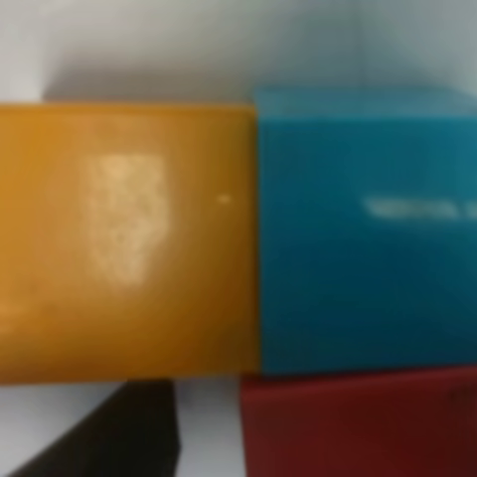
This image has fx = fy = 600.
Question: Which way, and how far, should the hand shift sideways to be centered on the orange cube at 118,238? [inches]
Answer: 1.3 to the left

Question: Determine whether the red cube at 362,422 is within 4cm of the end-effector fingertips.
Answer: Yep.

